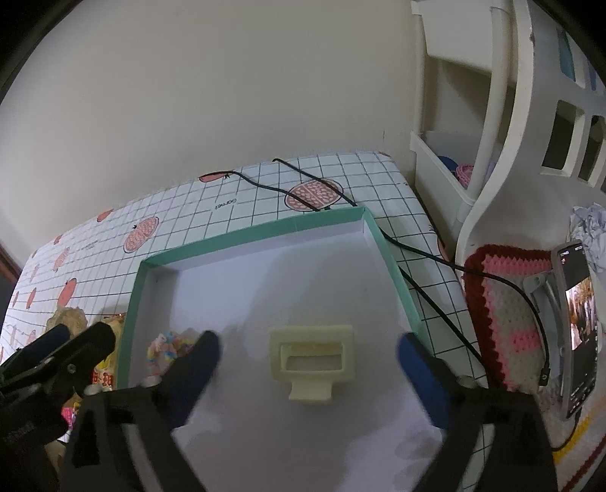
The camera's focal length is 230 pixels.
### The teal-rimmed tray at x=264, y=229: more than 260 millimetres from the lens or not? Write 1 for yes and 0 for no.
0

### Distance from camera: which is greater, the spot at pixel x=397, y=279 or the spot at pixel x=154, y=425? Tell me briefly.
I'd go with the spot at pixel x=397, y=279.

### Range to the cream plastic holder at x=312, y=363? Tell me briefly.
The camera is 149 millimetres from the cream plastic holder at x=312, y=363.

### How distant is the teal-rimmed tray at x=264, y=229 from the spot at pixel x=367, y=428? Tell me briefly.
That's roughly 174 millimetres.

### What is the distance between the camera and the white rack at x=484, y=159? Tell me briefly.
It's roughly 171 millimetres from the lens.

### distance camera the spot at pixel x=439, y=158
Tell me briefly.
It's roughly 346 millimetres from the lens.

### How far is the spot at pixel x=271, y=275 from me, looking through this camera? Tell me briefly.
The spot at pixel x=271, y=275 sits about 197 millimetres away.

